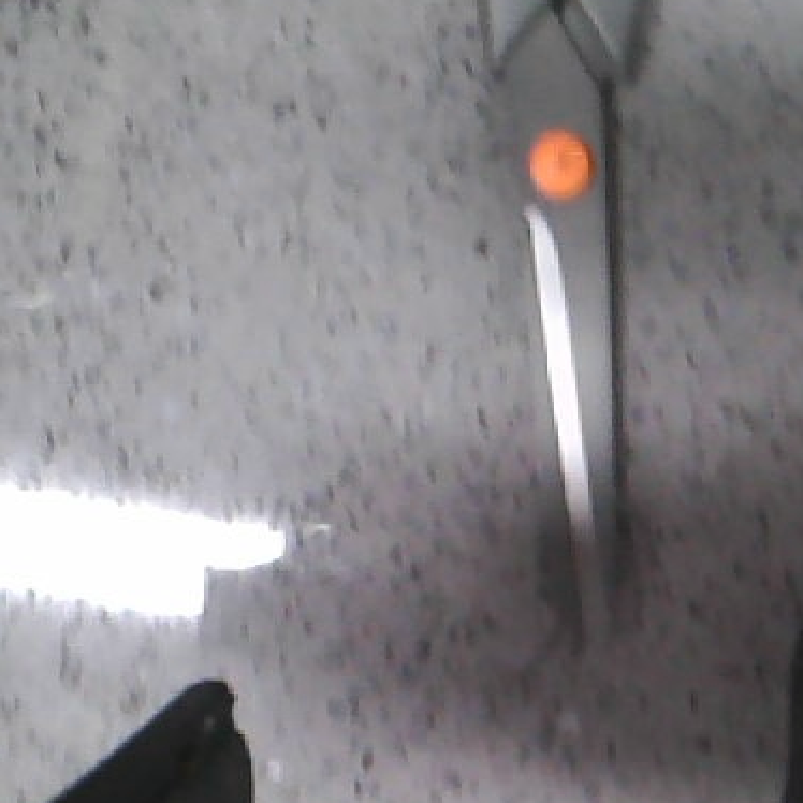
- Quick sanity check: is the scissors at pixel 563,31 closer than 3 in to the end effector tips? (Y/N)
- N
